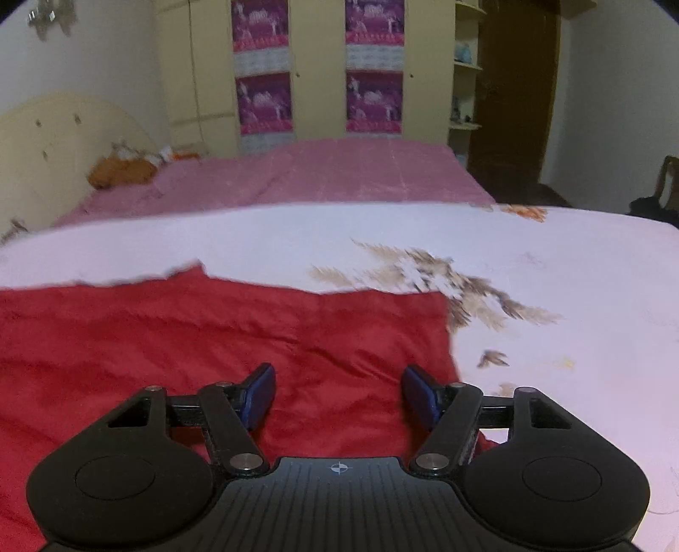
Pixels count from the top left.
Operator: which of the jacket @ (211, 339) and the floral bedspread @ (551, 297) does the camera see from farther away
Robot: Farther: the floral bedspread
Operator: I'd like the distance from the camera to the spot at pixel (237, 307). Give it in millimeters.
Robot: I'd estimate 181 mm.
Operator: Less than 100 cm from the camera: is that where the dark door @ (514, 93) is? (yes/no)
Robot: No.
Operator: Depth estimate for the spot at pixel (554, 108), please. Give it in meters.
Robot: 2.110 m, roughly.
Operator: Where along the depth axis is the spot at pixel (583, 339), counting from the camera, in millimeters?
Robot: Looks like 208 mm.
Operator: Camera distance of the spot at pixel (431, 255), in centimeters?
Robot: Its depth is about 30.4 cm.
